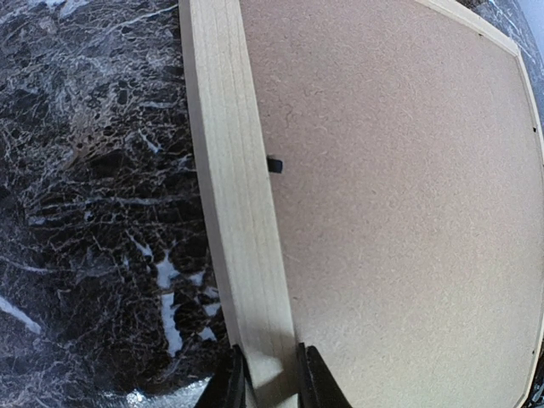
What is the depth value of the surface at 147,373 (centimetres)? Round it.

9

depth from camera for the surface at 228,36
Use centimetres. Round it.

10

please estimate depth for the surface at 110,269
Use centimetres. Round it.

9

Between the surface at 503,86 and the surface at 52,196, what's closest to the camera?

surface at 52,196

